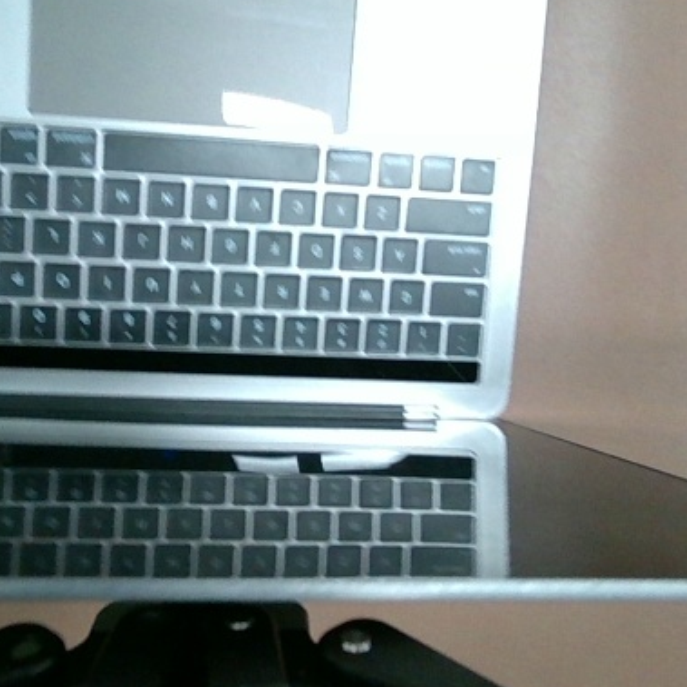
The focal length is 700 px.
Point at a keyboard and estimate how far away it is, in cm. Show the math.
Position in the image: (8, 232)
Edge pixels: (161, 349), (175, 136)
Apparent size = sqrt((175 - 161)**2 + (349 - 136)**2) = 213 px
Actual size ~ 9.1 cm
Depth = focal length * actual size / apparent size = 700 * 9.1 / 213 = 29.9 cm
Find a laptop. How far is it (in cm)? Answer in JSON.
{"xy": [173, 176], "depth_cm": 29.7}
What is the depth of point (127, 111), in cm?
29.2
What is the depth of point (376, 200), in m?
0.31
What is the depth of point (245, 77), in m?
0.30
